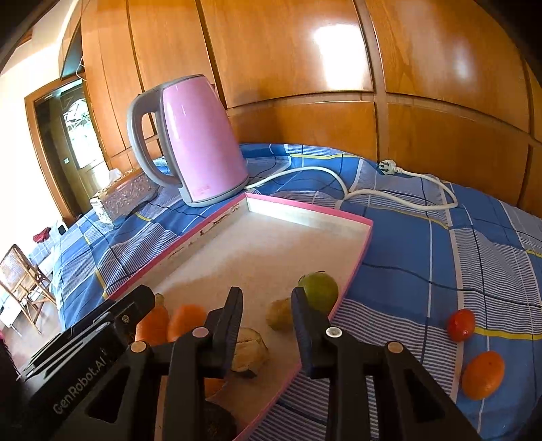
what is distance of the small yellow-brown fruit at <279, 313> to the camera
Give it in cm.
That's 15 cm.
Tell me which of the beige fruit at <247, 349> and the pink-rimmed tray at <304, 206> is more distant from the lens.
The pink-rimmed tray.
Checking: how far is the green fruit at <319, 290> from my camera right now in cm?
Approximately 15 cm.
